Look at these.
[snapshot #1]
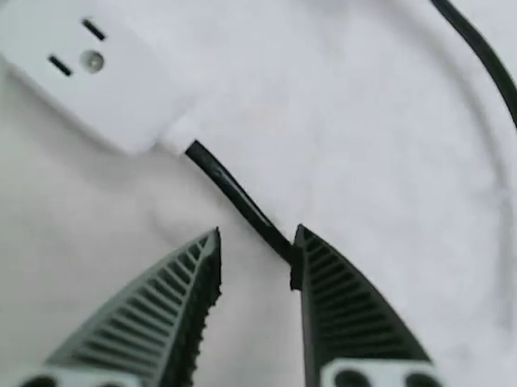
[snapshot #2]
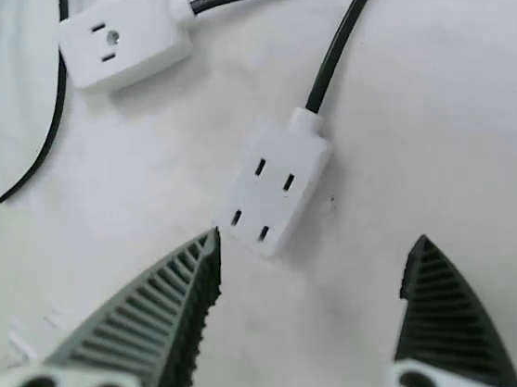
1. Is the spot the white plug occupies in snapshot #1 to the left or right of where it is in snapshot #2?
left
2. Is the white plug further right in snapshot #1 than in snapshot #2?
no
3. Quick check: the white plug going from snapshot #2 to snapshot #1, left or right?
left
